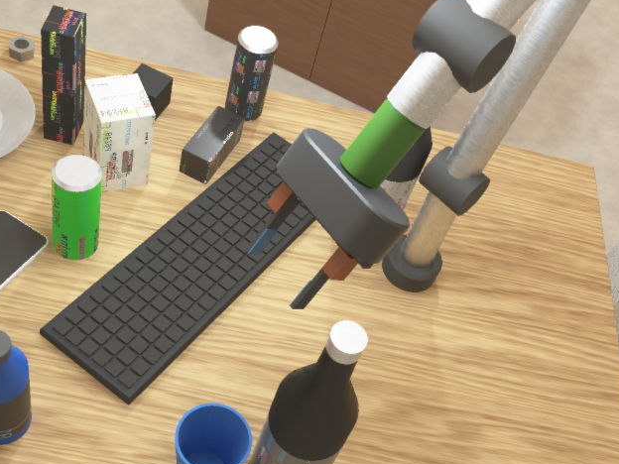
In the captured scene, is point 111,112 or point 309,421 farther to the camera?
point 111,112

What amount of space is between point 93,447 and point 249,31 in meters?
0.563

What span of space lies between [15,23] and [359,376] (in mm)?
1718

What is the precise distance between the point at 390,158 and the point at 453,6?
0.418ft

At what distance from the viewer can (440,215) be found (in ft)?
3.371

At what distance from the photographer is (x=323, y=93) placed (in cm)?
244.2

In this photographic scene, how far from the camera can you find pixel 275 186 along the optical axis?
3.826 feet

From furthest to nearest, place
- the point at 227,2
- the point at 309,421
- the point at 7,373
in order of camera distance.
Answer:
1. the point at 227,2
2. the point at 7,373
3. the point at 309,421

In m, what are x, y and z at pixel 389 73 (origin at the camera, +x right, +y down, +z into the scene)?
(0.208, -0.413, 2.322)

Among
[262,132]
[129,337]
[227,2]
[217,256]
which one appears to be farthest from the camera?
[227,2]

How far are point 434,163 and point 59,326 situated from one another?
0.452 m

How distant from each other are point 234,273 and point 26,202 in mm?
270

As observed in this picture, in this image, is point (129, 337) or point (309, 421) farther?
point (129, 337)

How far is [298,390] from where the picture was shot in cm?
76.0

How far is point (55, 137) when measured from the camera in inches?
45.21

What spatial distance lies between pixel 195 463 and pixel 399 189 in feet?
1.260

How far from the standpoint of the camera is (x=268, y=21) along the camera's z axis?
237.7 centimetres

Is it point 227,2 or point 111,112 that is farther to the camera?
point 227,2

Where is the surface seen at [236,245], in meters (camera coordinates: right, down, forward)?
(-0.089, 0.016, 1.093)

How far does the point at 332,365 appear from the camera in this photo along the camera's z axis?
2.340 feet

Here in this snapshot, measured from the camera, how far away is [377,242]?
71.3 cm

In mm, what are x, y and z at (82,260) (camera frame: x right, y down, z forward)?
(-268, 33, 1052)

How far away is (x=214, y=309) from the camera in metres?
1.033
